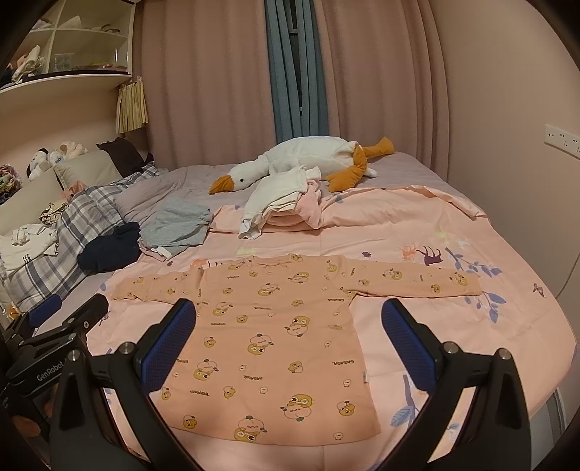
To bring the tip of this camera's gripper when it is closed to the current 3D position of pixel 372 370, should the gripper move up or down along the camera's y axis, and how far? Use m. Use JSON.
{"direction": "down", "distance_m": 0.183}

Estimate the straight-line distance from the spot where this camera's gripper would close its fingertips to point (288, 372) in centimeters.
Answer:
26.2

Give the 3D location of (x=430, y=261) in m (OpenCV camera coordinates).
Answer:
(0.371, 0.068, 0.502)

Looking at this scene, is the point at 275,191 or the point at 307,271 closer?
the point at 307,271

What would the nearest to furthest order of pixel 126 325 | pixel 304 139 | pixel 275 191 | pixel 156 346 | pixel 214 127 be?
pixel 156 346 < pixel 126 325 < pixel 275 191 < pixel 304 139 < pixel 214 127

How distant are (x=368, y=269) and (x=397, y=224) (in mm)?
255

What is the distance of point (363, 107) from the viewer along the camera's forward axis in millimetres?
1221

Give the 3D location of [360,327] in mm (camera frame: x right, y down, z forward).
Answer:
(132, 173, 378)

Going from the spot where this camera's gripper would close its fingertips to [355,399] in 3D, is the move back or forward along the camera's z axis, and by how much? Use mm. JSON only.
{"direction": "forward", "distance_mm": 124}

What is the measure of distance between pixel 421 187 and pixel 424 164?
869 millimetres

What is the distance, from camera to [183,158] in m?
1.504

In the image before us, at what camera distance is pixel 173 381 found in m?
0.293

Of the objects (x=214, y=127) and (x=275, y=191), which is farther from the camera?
(x=214, y=127)

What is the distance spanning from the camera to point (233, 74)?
3.869ft

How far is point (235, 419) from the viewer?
0.238 meters

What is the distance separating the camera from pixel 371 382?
27.7 cm

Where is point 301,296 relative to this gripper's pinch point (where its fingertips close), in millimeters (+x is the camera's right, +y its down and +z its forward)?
(24, 96, 345)

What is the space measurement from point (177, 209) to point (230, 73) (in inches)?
43.04

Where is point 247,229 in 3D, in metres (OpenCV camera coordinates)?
(-0.144, -0.023, 0.725)

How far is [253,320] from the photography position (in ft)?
1.380

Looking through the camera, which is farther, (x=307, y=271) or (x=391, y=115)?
(x=391, y=115)

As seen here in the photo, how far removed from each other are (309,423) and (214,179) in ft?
4.139

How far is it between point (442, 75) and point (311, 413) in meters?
1.899

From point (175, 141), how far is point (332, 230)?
144.2 cm

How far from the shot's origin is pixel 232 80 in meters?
1.208

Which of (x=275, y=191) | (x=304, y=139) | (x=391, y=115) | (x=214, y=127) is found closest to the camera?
(x=275, y=191)

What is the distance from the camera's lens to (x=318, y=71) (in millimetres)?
1132
